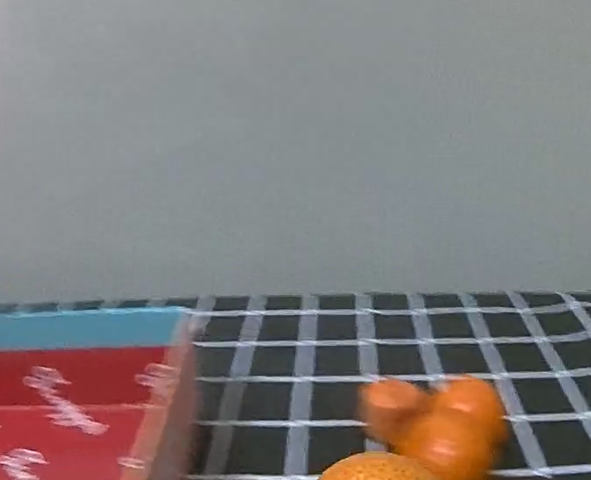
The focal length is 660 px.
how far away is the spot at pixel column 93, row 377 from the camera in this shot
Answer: 351 millimeters
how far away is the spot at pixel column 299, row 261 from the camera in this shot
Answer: 538 millimeters
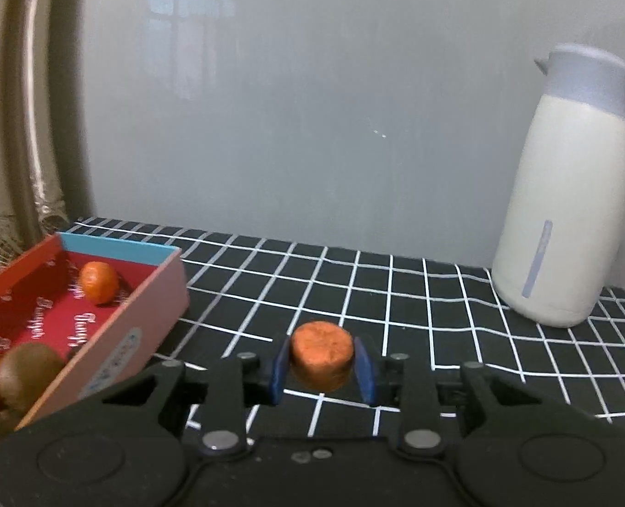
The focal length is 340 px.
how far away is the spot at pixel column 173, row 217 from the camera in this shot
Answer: 500 millimeters
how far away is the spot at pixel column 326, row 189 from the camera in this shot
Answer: 417 millimeters
